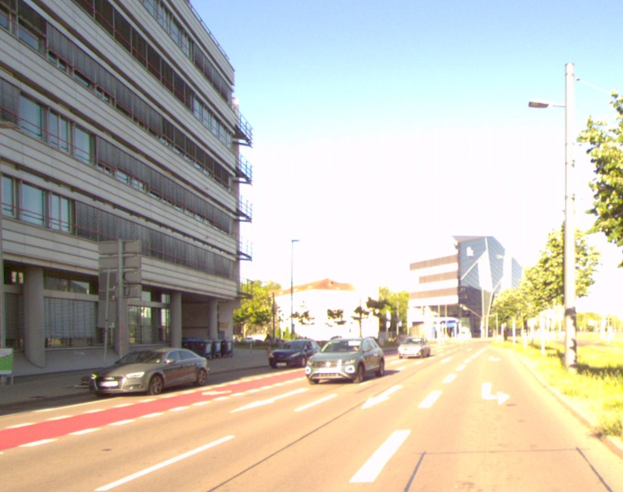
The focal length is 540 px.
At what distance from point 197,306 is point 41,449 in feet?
125

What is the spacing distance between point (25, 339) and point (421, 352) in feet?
66.0

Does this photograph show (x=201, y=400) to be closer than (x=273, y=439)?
No

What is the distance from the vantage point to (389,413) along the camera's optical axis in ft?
36.6

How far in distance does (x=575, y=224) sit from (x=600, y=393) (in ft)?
20.3

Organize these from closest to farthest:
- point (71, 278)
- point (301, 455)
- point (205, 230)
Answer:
point (301, 455) → point (71, 278) → point (205, 230)

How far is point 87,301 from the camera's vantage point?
2887cm

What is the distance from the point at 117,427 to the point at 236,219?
38.3m

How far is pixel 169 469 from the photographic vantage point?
25.1 feet

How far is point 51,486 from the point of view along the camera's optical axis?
7.34 m

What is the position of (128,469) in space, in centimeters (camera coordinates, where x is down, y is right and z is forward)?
(305, -233, 794)

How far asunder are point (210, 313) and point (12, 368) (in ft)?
88.0

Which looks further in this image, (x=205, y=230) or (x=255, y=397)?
(x=205, y=230)

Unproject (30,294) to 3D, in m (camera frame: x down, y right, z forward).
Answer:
(2.12, -9.98, 24.67)

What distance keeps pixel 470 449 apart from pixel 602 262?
1359 cm

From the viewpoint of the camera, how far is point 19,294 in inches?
976

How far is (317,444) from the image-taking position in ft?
27.8

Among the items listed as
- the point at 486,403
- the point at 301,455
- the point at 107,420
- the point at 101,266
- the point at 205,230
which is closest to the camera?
the point at 301,455

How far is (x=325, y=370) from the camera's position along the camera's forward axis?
57.7ft

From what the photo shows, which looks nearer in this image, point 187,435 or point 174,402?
point 187,435

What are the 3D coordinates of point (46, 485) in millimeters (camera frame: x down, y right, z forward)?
(2967, -3065, 7461)

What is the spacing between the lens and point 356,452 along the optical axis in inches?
302

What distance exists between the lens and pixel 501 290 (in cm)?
6184
